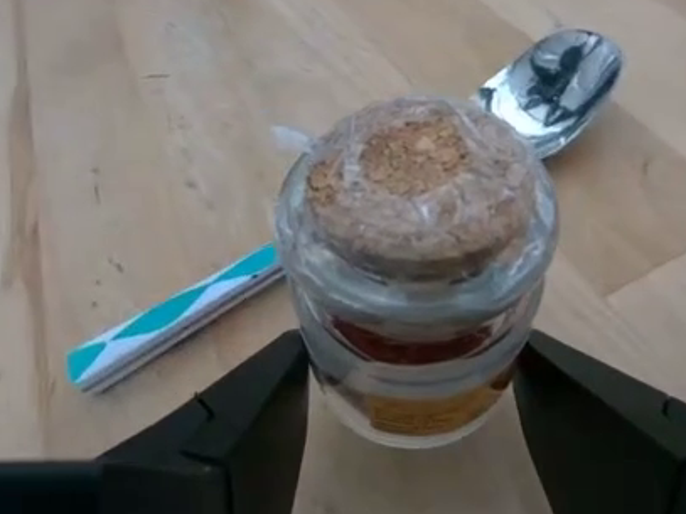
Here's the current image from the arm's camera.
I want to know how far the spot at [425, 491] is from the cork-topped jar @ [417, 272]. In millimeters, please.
66 millimetres
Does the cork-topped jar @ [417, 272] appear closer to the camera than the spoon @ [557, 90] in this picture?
yes
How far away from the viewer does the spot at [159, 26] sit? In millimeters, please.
266 millimetres
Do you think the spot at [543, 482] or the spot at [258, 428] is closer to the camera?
the spot at [258, 428]
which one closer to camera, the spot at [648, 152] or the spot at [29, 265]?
the spot at [648, 152]
